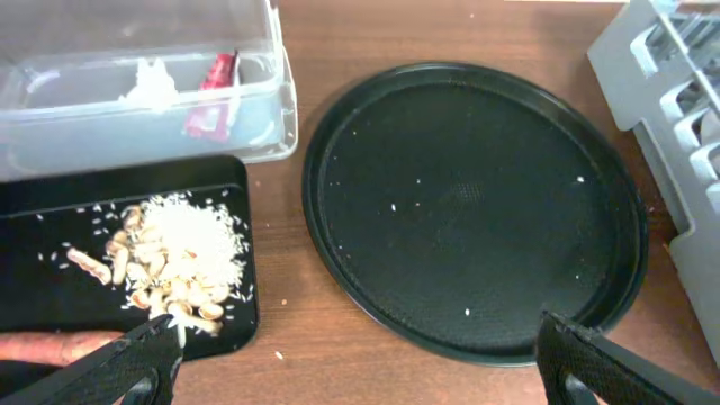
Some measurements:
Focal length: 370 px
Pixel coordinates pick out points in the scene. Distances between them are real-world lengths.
How much distance lies between point x=164, y=43 and point x=75, y=384, point to point?
My estimate is 503 millimetres.
Work out whether point x=164, y=43 or point x=456, y=263 is the more distant one.
Point x=164, y=43, I'd say.
Which has the larger depth value, point x=241, y=249 or point x=75, y=384?
Looks like point x=241, y=249.
Depth estimate for point x=188, y=170, please.
Looks like 358 millimetres.
Checking: how far is point x=241, y=249 from point x=698, y=325?
Somewhere around 447 millimetres.
What's the range from the camera to point x=268, y=293?
Roughly 335 millimetres.
